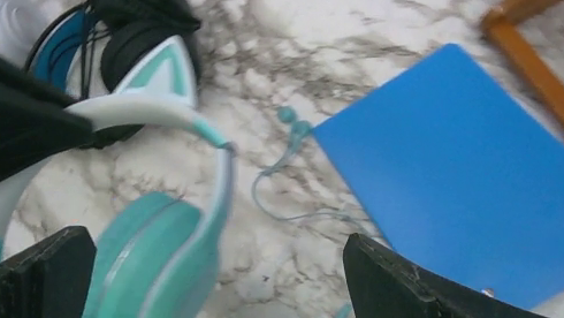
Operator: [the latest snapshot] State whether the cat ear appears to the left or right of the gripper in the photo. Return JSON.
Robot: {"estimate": "left"}
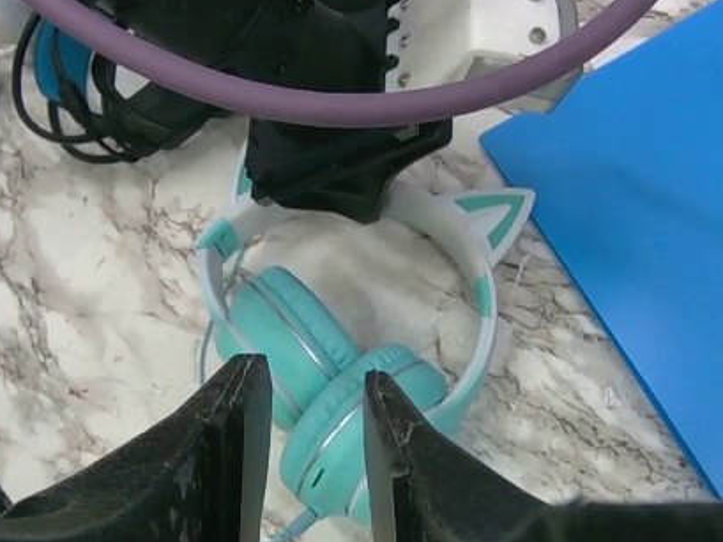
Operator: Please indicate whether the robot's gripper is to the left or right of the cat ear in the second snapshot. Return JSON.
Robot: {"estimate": "left"}
